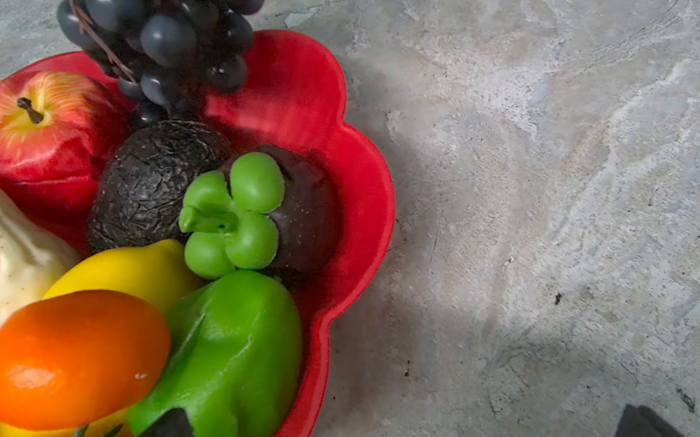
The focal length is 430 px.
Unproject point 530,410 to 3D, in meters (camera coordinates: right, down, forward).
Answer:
(0.076, 0.075, 0.178)

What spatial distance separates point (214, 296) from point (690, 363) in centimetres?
19.2

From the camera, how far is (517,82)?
0.249 m

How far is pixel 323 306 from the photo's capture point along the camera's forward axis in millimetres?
175

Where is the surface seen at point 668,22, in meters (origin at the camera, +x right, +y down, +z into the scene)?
(0.202, -0.116, 0.243)

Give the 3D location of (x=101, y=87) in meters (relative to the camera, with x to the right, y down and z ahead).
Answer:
(-0.123, -0.063, 0.230)

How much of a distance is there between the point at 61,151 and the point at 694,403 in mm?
288

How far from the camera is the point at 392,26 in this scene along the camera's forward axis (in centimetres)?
29.2

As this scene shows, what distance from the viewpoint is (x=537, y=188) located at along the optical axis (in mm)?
217

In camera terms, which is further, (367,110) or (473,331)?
(367,110)

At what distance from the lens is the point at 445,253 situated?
0.215 m

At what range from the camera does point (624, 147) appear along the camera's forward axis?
0.708 ft

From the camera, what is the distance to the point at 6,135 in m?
0.210

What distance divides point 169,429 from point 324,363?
0.227 feet

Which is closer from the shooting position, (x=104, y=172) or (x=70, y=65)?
(x=104, y=172)

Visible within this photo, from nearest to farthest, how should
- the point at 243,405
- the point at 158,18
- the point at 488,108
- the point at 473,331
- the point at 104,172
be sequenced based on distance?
the point at 243,405 → the point at 158,18 → the point at 473,331 → the point at 104,172 → the point at 488,108

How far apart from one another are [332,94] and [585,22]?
0.179 meters

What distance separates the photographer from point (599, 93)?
23.3cm

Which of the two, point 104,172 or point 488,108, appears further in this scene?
point 488,108

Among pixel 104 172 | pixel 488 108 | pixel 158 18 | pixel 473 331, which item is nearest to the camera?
pixel 158 18

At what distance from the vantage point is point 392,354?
0.658 feet

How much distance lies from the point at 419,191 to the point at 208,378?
0.441 ft

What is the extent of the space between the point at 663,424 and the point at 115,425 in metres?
0.156
